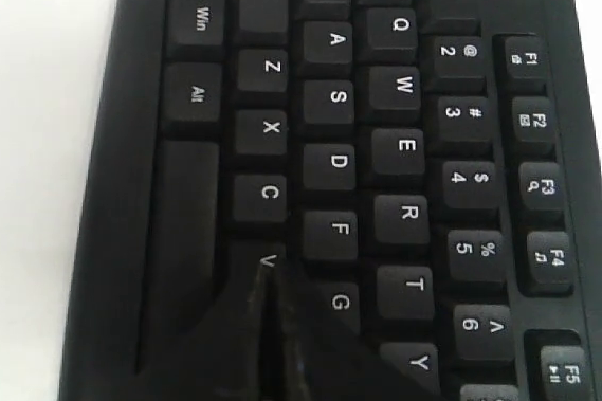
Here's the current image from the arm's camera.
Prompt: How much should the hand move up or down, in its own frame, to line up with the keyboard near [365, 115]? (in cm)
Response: up 3.9 cm

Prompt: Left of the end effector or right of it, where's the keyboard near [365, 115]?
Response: right

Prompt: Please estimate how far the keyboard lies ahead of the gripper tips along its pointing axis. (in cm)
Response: 4.2 cm

